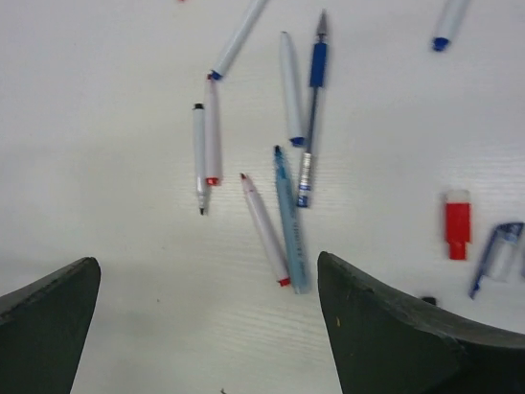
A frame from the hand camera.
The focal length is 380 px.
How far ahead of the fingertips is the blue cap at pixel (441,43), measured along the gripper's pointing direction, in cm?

14.4 centimeters

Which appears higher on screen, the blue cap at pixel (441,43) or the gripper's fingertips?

the blue cap at pixel (441,43)

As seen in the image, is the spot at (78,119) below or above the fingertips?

above

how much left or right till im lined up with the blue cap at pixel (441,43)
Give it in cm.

right by 14.0 centimeters

